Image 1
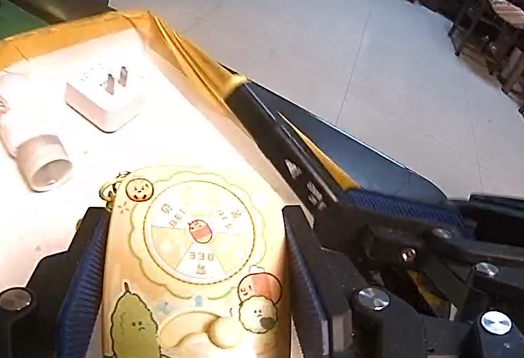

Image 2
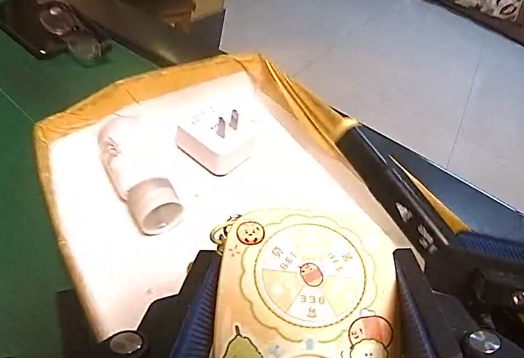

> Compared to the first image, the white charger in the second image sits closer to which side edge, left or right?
Right.
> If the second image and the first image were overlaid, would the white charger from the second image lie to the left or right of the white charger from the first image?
Right.
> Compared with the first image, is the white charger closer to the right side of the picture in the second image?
Yes.
